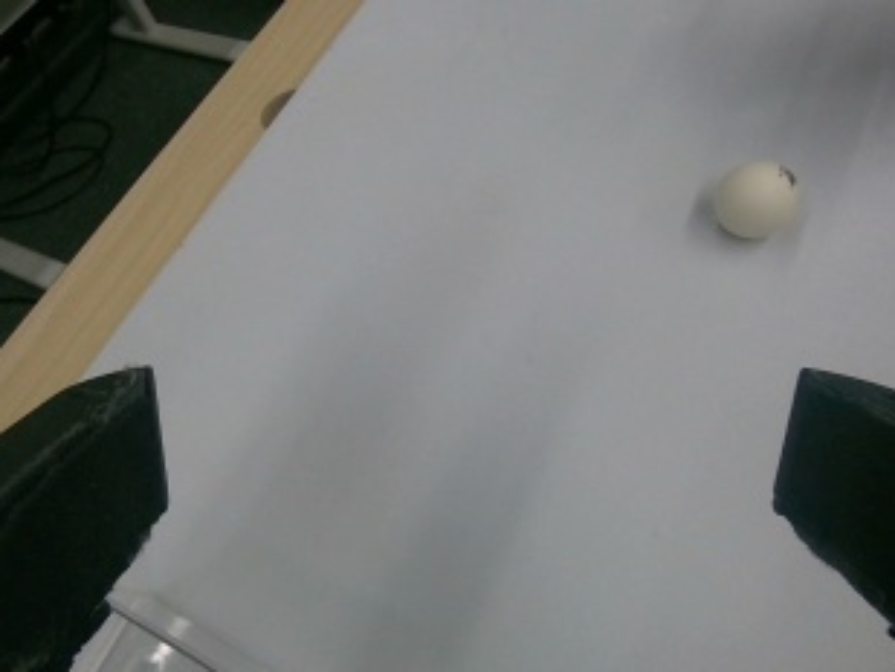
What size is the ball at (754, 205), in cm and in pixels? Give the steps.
Actual span ≈ 4.1 cm
Edge pixels: (735, 167), (770, 237)
Span in the image = √((770 - 735)² + (237 - 167)²) = 78 px
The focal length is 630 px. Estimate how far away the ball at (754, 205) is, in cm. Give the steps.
Depth = focal length · actual span / span in the image = 630 · 4.1 / 78 = 33.1 cm
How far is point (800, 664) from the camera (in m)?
0.255
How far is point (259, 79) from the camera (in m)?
0.530
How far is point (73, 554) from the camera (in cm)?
6.5
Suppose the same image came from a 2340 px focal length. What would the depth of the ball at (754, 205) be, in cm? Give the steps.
Depth = focal length · actual span / span in the image = 2340 · 4.1 / 78 = 123.0 cm
